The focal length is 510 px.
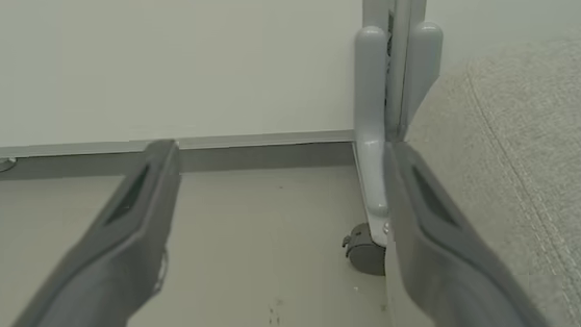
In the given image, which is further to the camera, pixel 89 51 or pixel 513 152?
pixel 89 51

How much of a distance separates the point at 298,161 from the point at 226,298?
10.33 inches

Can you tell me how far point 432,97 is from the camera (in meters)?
0.389

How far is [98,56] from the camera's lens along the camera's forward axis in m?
0.655

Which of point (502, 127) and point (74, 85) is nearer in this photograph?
point (502, 127)

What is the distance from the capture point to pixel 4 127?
72.4 centimetres

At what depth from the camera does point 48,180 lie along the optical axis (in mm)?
806

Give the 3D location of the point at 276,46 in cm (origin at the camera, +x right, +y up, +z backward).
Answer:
(-1.9, 15.2, -65.1)

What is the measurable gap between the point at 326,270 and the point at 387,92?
24.9 centimetres

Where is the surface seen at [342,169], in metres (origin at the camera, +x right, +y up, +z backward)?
(0.077, -0.008, -0.784)

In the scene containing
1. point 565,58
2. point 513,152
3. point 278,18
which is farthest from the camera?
point 278,18

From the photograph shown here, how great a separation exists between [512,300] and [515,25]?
2.101ft

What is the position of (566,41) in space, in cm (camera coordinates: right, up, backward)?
(18.4, 8.2, -34.2)

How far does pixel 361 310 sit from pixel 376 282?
0.143 ft

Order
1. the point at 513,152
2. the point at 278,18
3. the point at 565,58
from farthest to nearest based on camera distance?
the point at 278,18, the point at 565,58, the point at 513,152

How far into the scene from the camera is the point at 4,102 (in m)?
0.696

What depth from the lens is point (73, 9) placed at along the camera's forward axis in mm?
615

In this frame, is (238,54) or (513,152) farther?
(238,54)

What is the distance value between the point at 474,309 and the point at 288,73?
0.616m

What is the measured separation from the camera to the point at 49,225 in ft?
2.383

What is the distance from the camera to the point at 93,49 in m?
0.648

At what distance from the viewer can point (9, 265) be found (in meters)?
0.671

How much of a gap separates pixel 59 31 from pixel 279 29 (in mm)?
286
